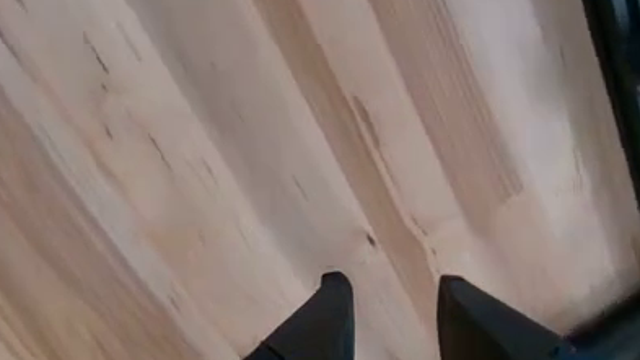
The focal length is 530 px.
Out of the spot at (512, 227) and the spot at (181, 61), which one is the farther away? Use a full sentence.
Of the spot at (512, 227) and the spot at (181, 61), the more distant from the viewpoint is the spot at (512, 227).
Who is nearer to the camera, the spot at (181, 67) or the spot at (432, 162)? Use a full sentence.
Between the spot at (181, 67) and the spot at (432, 162), the one closer to the camera is the spot at (181, 67).
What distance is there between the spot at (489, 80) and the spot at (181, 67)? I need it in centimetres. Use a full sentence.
The distance separating the spot at (489, 80) and the spot at (181, 67) is roughly 14.1 cm.
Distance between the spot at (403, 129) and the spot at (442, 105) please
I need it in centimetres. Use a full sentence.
The estimated distance from the spot at (442, 105) to the spot at (403, 129) is 2.2 cm.
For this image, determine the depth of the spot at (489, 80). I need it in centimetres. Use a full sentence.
Relative to the camera, the spot at (489, 80) sits at a depth of 25.2 cm.
